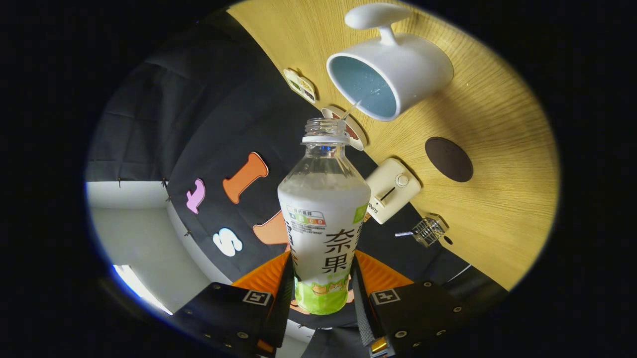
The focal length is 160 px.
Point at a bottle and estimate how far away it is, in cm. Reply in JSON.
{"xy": [324, 219], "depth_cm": 8.1}
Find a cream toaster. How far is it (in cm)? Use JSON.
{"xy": [391, 188], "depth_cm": 33.6}
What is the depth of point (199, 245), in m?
0.85
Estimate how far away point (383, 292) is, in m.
0.07
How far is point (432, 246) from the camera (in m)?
0.57
